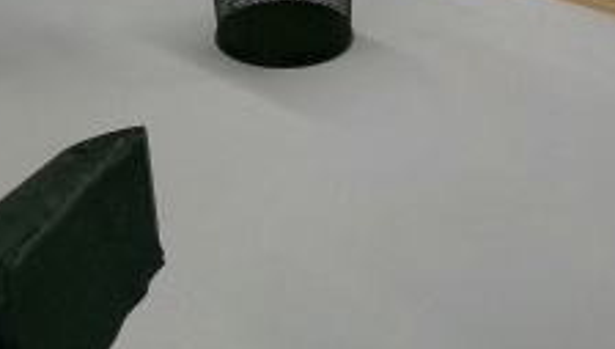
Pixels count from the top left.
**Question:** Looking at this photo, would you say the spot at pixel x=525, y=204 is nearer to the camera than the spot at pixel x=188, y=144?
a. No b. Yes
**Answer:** b

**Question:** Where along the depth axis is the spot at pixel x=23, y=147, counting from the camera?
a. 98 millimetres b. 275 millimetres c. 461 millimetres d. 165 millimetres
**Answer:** b

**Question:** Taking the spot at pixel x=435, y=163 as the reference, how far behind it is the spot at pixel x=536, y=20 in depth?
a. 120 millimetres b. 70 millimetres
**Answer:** a

